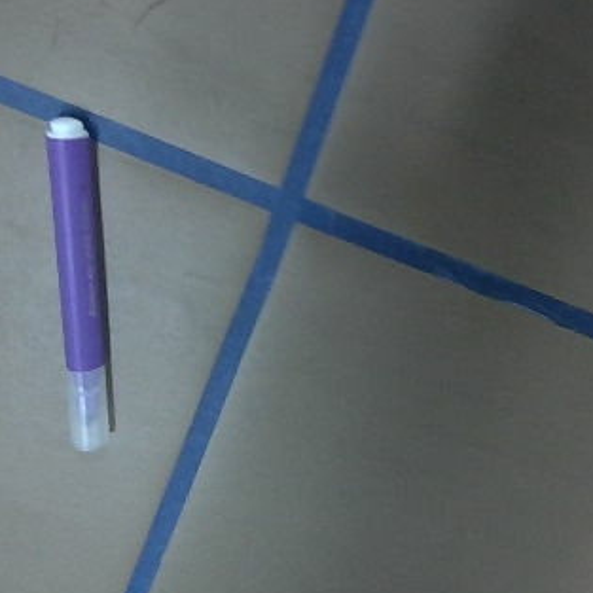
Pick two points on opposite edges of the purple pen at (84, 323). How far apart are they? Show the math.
Physical size ~ 13.9 cm
Edges: (68, 117), (95, 448)
Size in pixels = sqrt((95 - 68)**2 + (448 - 117)**2) = 332 px
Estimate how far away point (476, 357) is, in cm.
37.5
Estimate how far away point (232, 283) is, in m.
0.357
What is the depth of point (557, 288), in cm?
36.7
